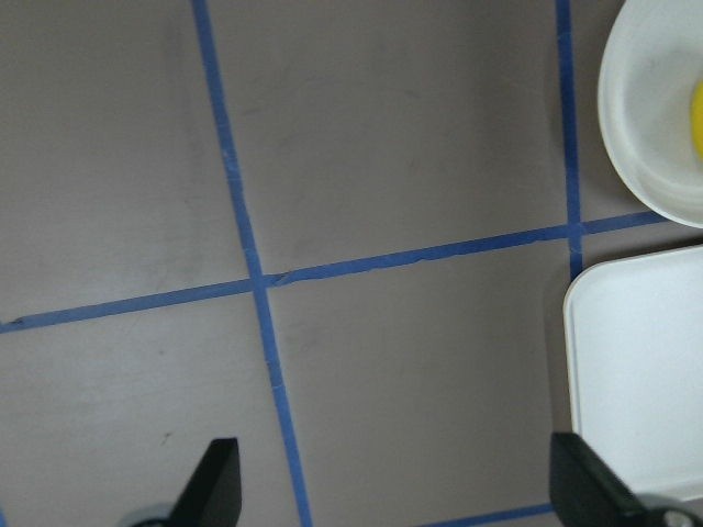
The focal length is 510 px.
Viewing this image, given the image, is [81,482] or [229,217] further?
[81,482]

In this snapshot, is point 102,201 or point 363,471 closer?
point 102,201

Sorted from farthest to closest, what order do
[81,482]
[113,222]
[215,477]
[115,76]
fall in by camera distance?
[81,482] → [113,222] → [115,76] → [215,477]

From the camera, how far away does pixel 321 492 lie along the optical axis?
427 millimetres

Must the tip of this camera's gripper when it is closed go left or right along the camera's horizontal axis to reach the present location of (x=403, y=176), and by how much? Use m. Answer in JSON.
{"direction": "right", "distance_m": 0.024}

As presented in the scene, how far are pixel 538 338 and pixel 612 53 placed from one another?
212 millimetres

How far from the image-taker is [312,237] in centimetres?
37.5

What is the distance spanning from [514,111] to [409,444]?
10.69 inches

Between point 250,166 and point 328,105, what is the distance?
0.07 metres

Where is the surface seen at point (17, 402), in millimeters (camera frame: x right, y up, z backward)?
(-262, -108, -395)

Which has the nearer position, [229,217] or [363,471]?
[229,217]

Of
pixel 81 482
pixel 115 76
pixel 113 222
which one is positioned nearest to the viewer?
pixel 115 76

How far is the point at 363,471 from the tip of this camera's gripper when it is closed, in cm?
28.9

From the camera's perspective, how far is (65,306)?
378 millimetres

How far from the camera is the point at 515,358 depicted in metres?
0.41

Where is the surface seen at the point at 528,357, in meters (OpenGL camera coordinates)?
(0.139, -0.075, -0.407)

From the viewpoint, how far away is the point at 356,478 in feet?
1.40

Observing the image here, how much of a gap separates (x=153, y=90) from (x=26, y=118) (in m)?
0.09

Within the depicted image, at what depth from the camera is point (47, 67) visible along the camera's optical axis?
0.34 m

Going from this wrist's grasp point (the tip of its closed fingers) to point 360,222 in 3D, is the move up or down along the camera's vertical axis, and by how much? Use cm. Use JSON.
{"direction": "up", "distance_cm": 8.8}

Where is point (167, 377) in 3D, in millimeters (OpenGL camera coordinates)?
(-144, -88, -396)

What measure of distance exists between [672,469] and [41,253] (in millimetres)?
539

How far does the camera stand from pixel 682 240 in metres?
0.39

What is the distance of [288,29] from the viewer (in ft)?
1.11

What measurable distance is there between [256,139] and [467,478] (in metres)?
0.32

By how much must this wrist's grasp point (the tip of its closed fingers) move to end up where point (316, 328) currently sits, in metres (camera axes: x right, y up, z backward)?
(-0.040, 0.007, -0.232)

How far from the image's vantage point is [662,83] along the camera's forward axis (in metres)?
0.35
